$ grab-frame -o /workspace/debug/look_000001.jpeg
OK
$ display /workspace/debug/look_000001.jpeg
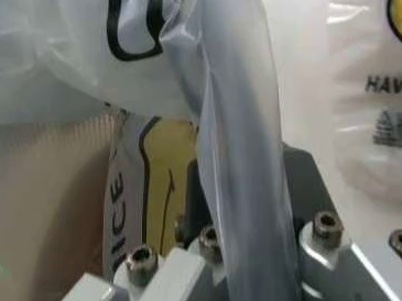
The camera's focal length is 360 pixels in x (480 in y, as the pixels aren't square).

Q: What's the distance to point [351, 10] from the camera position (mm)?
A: approx. 433 mm
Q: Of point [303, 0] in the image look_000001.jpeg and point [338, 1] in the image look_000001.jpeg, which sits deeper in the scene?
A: point [303, 0] in the image look_000001.jpeg
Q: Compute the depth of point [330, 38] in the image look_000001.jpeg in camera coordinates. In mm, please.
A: approx. 470 mm
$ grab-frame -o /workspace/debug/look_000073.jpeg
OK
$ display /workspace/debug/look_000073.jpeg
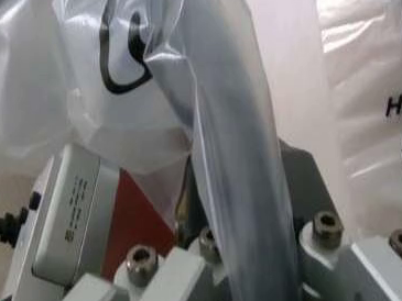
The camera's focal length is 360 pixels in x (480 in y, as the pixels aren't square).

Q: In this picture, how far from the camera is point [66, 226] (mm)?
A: approx. 135 mm
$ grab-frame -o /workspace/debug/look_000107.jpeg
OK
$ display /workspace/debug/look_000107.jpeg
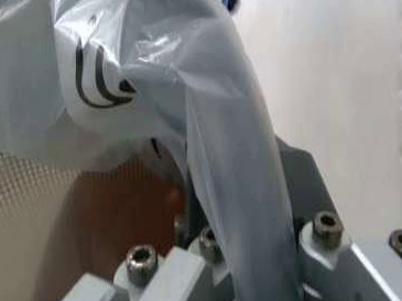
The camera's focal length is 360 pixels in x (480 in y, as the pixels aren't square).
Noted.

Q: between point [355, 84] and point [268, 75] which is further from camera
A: point [268, 75]
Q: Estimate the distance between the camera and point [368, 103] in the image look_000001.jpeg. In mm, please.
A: approx. 448 mm
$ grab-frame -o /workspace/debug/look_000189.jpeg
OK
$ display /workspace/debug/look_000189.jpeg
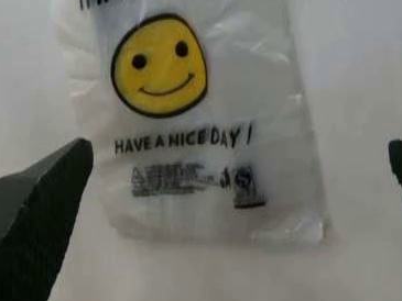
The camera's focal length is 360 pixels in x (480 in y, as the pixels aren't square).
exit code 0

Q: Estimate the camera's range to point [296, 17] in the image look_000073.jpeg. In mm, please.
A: approx. 438 mm
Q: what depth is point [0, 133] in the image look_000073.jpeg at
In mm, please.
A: approx. 160 mm
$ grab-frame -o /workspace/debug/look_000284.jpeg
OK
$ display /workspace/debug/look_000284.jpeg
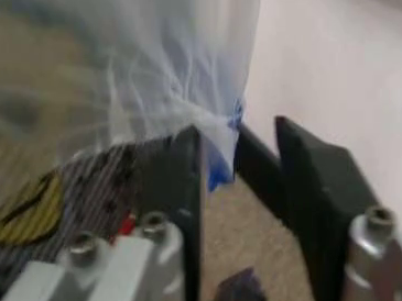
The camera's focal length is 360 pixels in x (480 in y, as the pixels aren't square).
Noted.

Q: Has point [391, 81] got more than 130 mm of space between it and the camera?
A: yes
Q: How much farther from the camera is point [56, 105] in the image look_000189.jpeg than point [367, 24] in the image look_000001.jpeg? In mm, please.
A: 120 mm
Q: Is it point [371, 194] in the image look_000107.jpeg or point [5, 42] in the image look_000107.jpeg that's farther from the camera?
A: point [371, 194] in the image look_000107.jpeg
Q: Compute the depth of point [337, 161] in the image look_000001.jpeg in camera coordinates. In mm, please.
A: approx. 508 mm
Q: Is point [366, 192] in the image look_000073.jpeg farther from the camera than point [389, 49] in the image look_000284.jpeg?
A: yes
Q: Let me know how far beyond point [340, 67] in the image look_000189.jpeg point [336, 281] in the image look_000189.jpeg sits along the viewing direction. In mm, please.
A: approx. 82 mm
